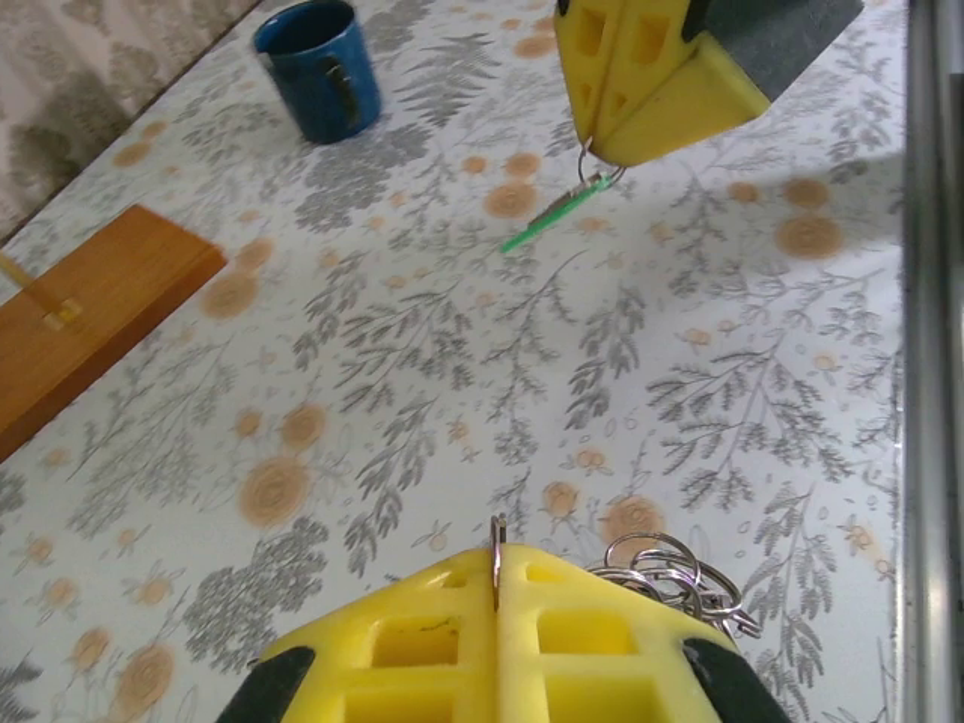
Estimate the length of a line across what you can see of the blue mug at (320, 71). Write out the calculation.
Real size ≈ 7.8 cm
Edges: (280, 92), (365, 49)
Size in the image = √((365 - 280)² + (92 - 49)²) = 95 px
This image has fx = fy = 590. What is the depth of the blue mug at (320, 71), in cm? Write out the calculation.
Depth = focal length · real size / size in the image = 590 · 7.8 / 95 = 48.4 cm
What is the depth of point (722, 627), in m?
0.254
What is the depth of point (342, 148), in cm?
51.7
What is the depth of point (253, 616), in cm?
29.4
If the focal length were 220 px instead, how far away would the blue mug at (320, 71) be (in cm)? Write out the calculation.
Depth = focal length · real size / size in the image = 220 · 7.8 / 95 = 18.1 cm
